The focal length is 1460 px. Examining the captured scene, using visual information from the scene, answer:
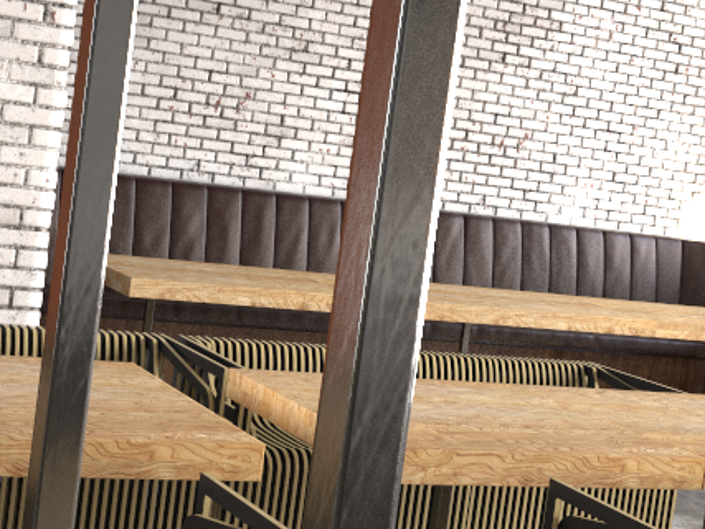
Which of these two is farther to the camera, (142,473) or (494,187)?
(494,187)

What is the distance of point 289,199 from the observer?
345 inches

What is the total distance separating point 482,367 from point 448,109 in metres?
4.93

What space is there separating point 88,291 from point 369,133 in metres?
0.58

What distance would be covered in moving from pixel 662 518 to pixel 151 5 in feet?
15.4

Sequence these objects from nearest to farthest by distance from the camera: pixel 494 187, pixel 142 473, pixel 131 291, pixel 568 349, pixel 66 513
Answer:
pixel 66 513 → pixel 142 473 → pixel 131 291 → pixel 568 349 → pixel 494 187

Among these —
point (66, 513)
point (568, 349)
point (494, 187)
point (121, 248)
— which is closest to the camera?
point (66, 513)

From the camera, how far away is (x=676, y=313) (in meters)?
8.56

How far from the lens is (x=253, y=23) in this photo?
900 cm

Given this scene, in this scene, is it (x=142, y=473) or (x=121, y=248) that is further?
(x=121, y=248)

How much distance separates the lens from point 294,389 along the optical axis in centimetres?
419

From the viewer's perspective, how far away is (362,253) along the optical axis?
788mm

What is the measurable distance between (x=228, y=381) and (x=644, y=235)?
6090 millimetres

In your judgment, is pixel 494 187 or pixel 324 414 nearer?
pixel 324 414

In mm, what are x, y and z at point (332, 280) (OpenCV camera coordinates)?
(-105, 82, 7737)

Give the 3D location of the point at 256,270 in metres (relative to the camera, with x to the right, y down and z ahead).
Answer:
(-0.51, 0.03, 7.72)

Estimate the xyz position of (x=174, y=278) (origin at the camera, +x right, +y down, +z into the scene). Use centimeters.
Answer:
(-82, 6, 675)

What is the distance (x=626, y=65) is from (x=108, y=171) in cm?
931

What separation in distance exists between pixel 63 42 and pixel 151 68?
3.87 metres

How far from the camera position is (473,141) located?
9807 millimetres

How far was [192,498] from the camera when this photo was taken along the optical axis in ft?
15.1

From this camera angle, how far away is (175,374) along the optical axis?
204 inches

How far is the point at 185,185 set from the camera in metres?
8.46
